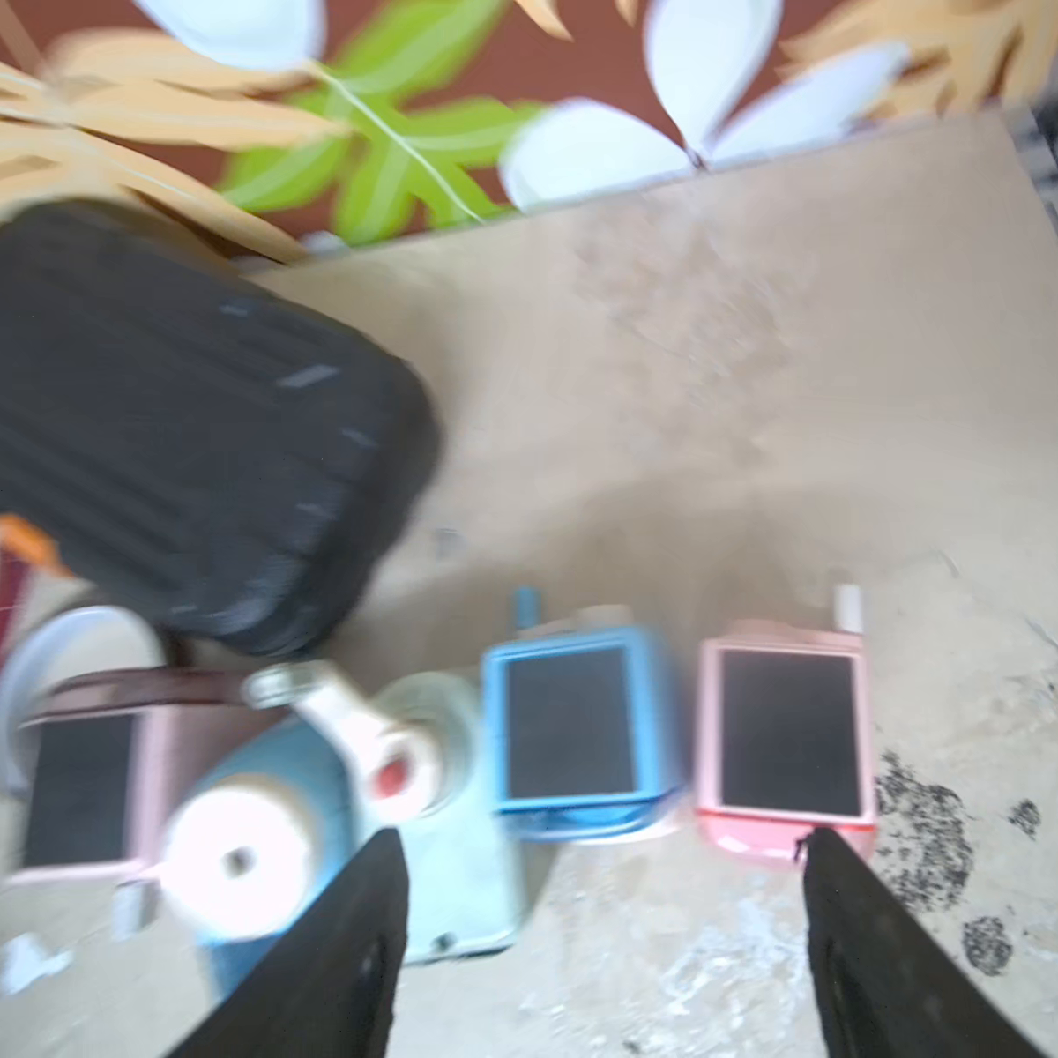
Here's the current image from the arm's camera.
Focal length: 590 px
I'd like to know the width of the blue sharpener near (x=584, y=733). Answer: About 0.06 m.
Estimate the camera's range to the blue sharpener near (x=584, y=733). Answer: About 0.18 m.
